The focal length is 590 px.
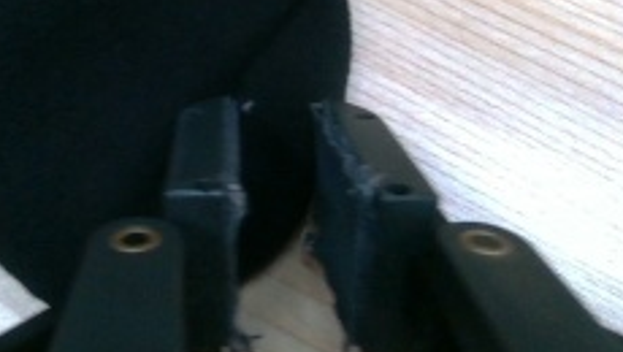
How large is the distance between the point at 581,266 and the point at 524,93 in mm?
35

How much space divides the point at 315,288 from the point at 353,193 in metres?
0.037

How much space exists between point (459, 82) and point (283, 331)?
61 millimetres

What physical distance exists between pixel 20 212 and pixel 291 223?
4.1 centimetres

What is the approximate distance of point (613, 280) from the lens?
0.121m

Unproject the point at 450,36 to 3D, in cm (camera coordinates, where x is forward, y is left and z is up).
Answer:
(12.7, -2.9, 2.9)

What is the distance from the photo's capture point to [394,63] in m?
0.124

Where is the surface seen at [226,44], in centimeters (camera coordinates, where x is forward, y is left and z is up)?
(9.3, 1.4, 2.1)

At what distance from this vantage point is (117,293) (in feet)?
0.193

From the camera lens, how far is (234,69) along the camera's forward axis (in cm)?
9.3

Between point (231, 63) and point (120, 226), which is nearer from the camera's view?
point (120, 226)

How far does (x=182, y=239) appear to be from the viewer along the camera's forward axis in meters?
0.071

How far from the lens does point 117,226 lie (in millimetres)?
68

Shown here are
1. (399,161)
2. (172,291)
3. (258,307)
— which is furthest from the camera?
(258,307)

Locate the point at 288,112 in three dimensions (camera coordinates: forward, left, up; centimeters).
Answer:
(9.6, 0.4, 1.0)

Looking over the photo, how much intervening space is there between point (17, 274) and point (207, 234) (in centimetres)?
3.0

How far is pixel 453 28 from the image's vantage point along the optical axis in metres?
0.128

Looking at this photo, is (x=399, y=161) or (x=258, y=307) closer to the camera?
(x=399, y=161)

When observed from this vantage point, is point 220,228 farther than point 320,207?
No

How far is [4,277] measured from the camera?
10.3 cm

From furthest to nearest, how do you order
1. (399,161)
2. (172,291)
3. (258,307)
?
(258,307) → (399,161) → (172,291)

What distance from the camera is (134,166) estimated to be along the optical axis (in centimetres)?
8.4
